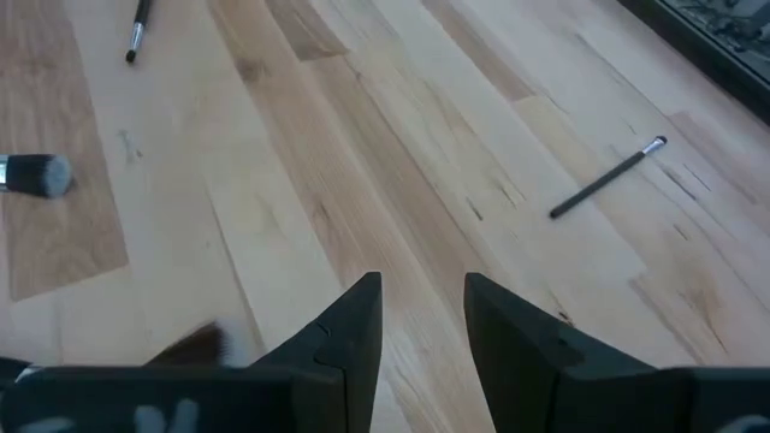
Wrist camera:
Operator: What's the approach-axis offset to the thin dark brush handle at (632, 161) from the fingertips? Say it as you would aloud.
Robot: one hundred eighty-two millimetres
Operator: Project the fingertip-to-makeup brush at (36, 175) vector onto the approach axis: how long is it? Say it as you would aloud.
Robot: eighty-seven millimetres
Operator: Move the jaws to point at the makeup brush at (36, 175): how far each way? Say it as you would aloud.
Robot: left: one hundred eighty millimetres and up: nine millimetres
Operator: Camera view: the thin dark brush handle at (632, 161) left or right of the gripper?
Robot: right
